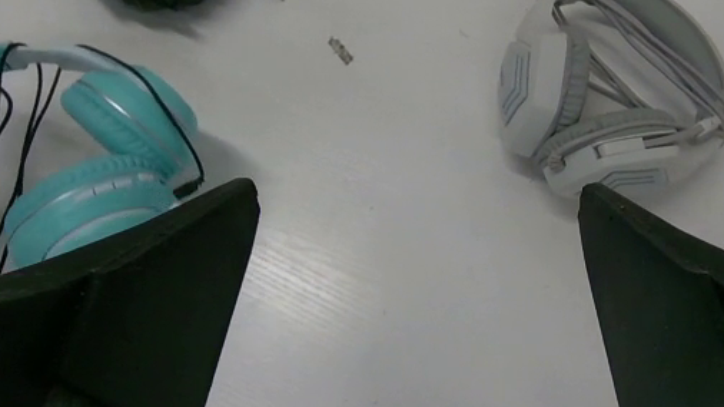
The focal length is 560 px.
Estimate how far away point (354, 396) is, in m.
0.40
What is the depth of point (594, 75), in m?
0.51
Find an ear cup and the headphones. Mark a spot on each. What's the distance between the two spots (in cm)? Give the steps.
Ear cup: pixel (102, 197), depth ≈ 32.1 cm
Headphones: pixel (636, 148), depth ≈ 38.8 cm
Gap in the image plane ≈ 33.1 cm
Depth gap = 38.8 - 32.1 = 6.7 cm
Distance = √(gap in the image plane² + depth gap²) = √(33.1² + 6.7²) = 33.8 cm
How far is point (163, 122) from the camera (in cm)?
35.5
